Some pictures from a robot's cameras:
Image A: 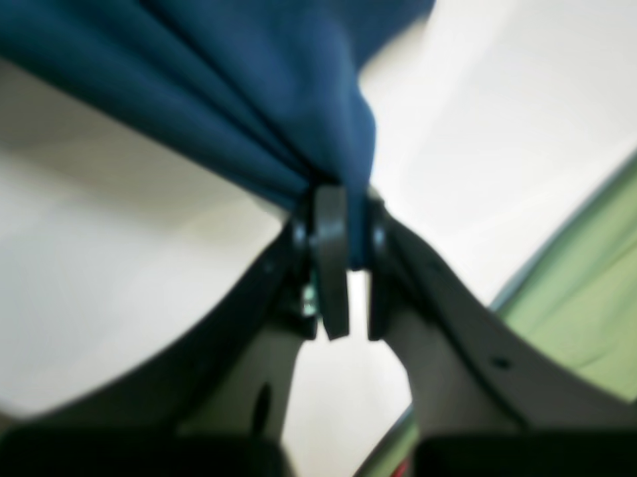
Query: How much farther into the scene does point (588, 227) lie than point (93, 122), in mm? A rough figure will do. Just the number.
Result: 115
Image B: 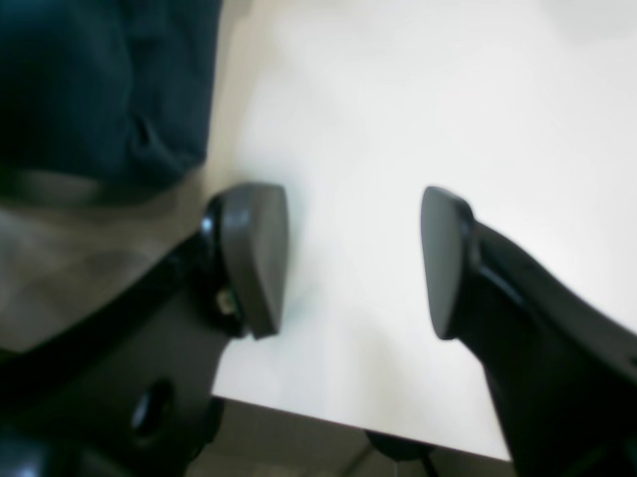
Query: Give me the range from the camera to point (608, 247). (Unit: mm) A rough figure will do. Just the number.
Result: 174
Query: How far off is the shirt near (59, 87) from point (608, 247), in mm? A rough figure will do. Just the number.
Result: 272
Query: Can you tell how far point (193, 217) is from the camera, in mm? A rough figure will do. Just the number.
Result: 178
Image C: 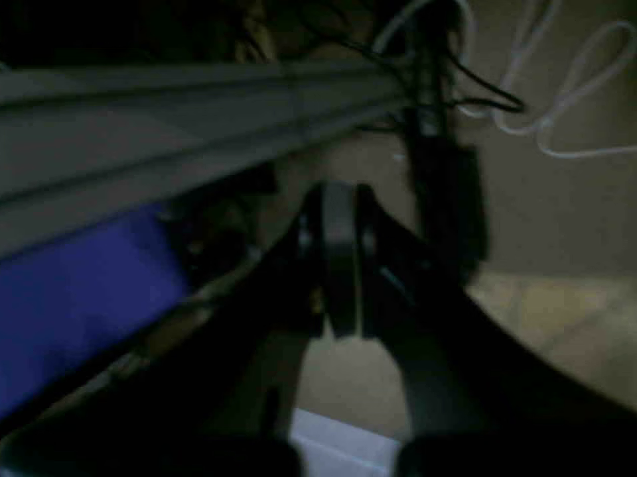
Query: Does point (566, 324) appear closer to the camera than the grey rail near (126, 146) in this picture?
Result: no
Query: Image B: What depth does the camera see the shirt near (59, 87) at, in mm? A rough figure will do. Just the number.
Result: 168
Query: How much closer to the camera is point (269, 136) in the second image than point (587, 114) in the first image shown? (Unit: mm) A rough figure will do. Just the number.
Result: 69
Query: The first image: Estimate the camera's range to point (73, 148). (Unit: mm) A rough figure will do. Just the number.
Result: 177
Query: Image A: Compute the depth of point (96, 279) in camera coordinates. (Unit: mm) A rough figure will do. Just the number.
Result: 201
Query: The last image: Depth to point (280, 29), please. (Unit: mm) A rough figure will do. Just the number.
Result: 419
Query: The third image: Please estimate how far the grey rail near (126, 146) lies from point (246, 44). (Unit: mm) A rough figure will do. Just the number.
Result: 333
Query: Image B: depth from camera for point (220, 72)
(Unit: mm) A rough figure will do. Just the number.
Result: 177
